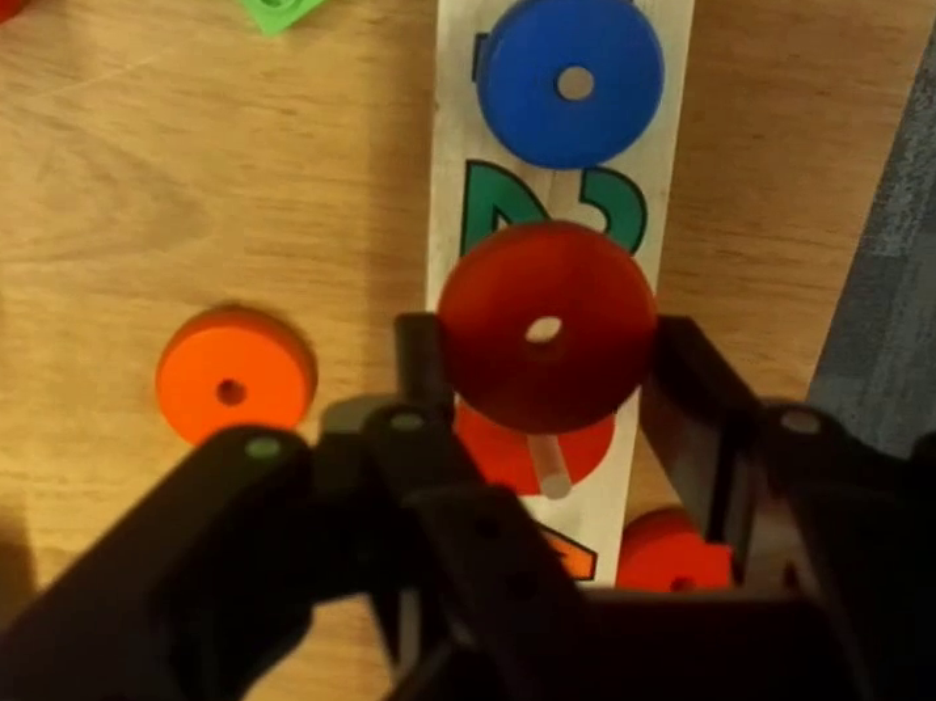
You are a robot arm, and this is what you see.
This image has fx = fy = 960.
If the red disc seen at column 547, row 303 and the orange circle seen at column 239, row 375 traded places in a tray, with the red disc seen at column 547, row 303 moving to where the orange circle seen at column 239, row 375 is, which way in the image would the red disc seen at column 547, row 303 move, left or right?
Left.
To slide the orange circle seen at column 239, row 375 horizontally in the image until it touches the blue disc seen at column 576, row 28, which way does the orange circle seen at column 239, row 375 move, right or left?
Right.
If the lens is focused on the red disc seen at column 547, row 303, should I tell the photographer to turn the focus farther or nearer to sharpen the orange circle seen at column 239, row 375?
Farther.
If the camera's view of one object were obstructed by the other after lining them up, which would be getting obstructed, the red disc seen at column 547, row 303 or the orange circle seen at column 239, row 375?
The orange circle.
